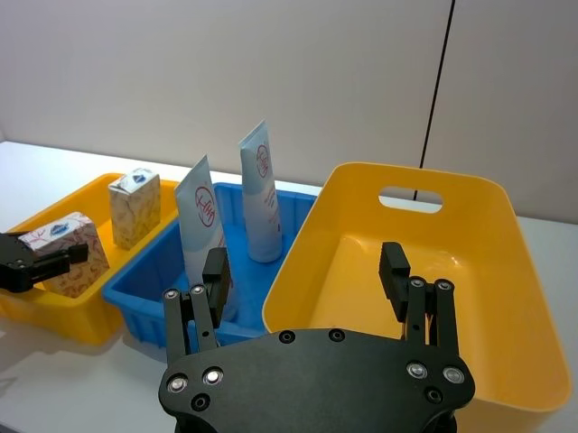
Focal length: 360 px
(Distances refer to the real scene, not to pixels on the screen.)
A straight line from the spot at pixel (211, 387) to the spot at pixel (267, 119) would be 0.560 m long.
A straight line from the spot at pixel (167, 168) to the spot at pixel (341, 18) would be 0.436 m long.
A straight line from the spot at pixel (392, 133) to the spot at pixel (546, 201) would be 0.262 m long.
Seen from the camera, the spot at pixel (341, 18) lies at a depth of 0.508 m.
